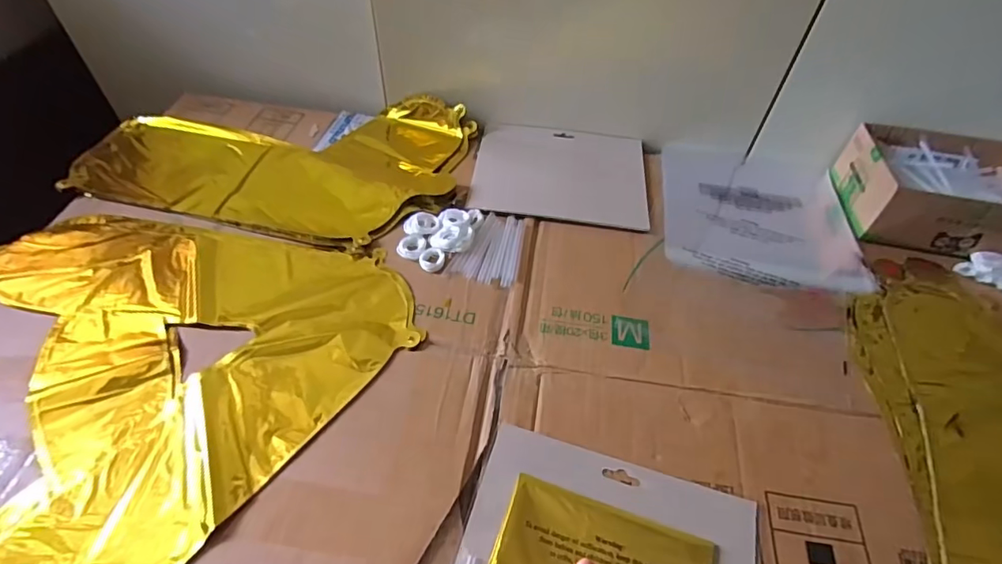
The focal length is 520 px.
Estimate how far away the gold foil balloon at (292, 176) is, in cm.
59.1
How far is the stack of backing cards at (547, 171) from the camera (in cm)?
60.6
